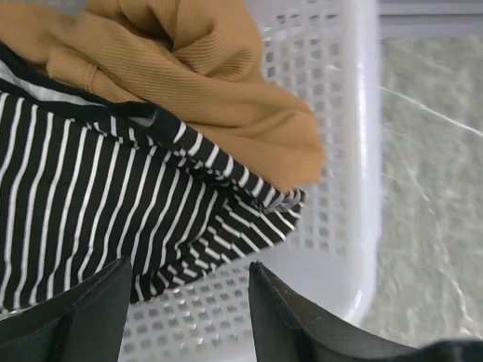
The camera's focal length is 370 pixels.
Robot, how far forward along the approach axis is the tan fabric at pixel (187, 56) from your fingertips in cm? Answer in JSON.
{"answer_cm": 8.9}
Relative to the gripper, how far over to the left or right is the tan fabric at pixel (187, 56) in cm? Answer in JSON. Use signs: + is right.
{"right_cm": -0.3}
